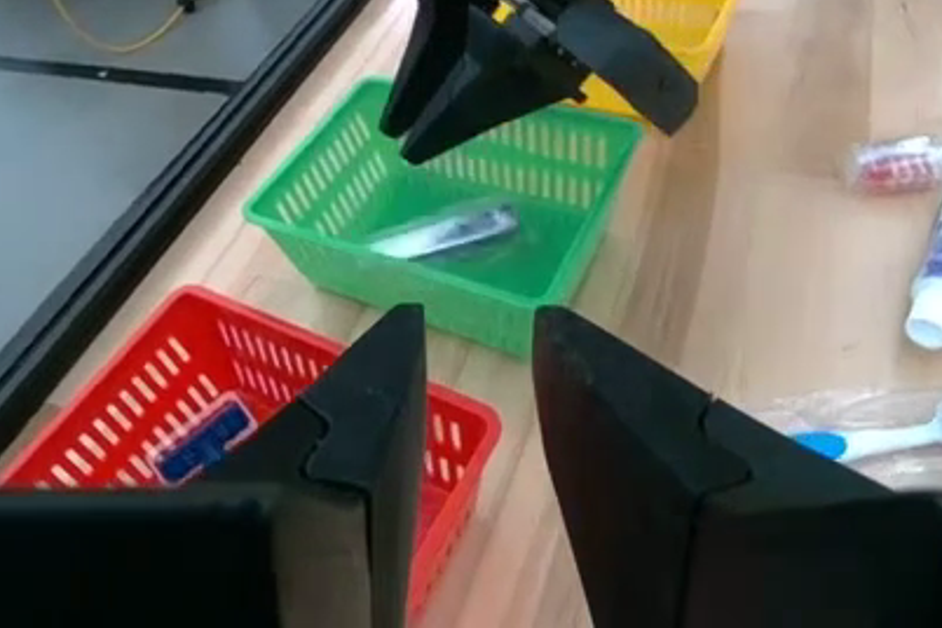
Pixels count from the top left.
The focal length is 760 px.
If you want to line up with the red basket at (162, 420), is it a left or a right move?
Left.
Would the gripper still be short of the silvery packet at (444, 230) after advancing 20 cm in the direction it points?
Yes.
The red basket at (162, 420) — how far ahead of the fingertips along the approach axis?
16.6 cm.
